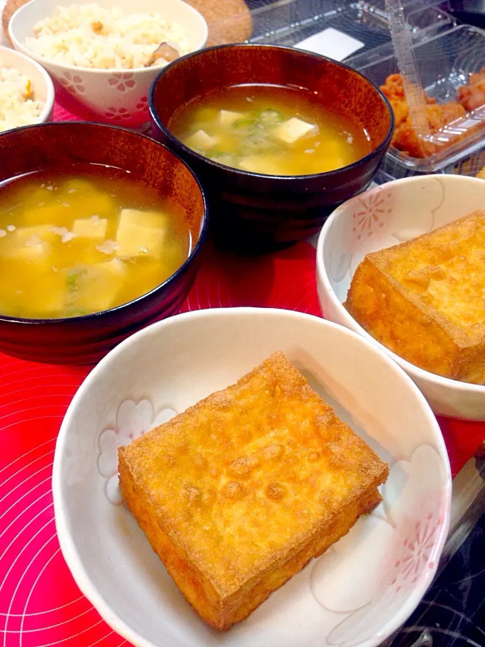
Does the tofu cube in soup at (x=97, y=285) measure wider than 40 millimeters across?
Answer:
Nope.
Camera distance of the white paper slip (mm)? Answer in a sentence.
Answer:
Looking through the camera, the white paper slip is about 527 millimeters away.
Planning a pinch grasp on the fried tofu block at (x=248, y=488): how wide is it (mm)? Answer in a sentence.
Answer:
To fit around the fried tofu block at (x=248, y=488), the fingers should spread 84 millimeters.
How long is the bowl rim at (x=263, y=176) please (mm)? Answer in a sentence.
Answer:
Lengthwise, the bowl rim at (x=263, y=176) comes in at around 113 millimeters.
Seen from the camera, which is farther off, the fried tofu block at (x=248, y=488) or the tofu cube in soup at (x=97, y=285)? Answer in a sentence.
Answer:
Seen from the camera, of the fried tofu block at (x=248, y=488) and the tofu cube in soup at (x=97, y=285) the further one is the tofu cube in soup.
